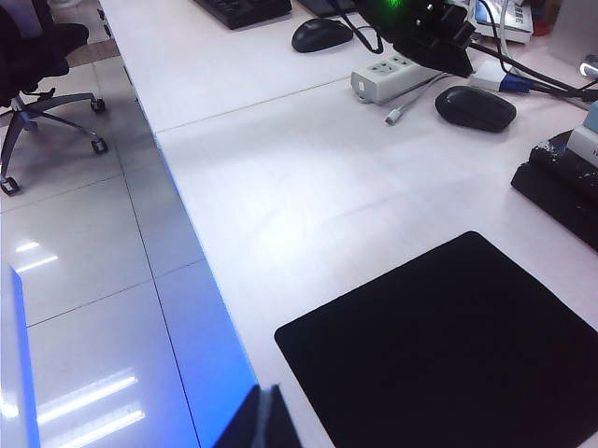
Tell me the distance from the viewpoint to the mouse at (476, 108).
523mm
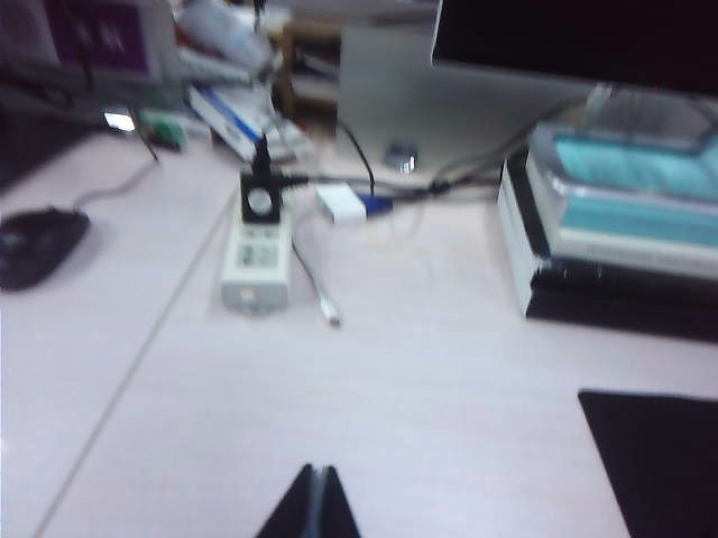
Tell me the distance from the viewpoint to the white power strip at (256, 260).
436mm
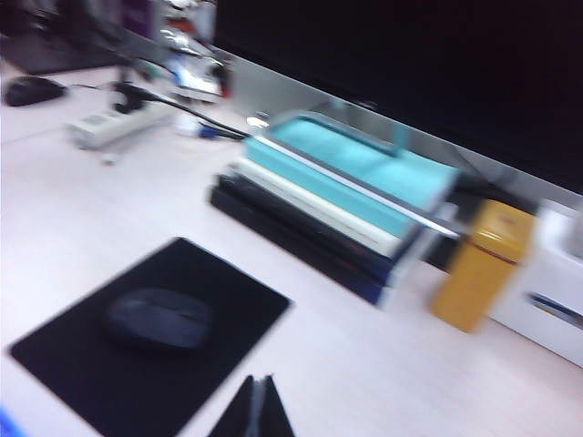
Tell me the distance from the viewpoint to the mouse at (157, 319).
395mm
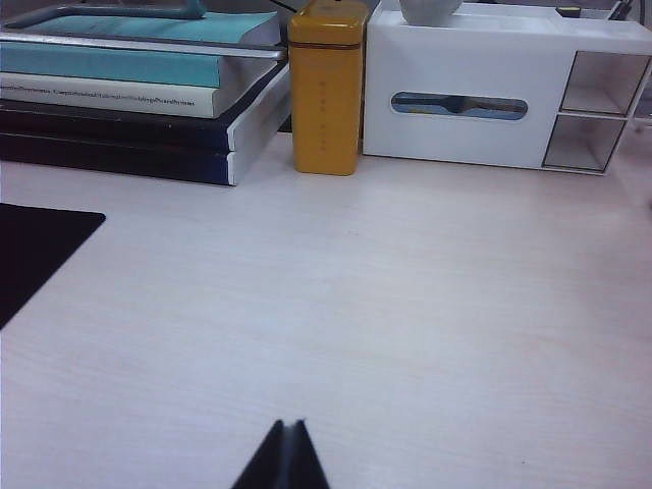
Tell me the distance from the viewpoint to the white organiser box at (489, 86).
407mm
